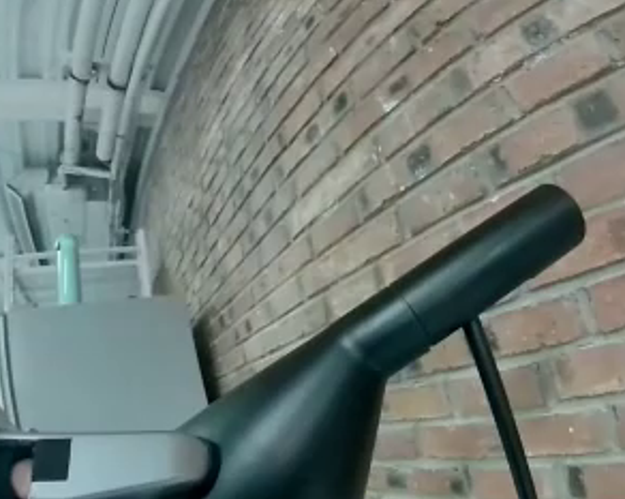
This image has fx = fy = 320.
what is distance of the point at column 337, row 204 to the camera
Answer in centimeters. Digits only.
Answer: 52
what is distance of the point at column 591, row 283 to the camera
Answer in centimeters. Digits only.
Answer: 23
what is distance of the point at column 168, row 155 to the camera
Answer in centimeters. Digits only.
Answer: 143
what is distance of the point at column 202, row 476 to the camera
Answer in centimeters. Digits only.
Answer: 11
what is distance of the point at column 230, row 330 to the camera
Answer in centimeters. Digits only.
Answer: 85
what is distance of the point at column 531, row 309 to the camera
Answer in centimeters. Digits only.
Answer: 27
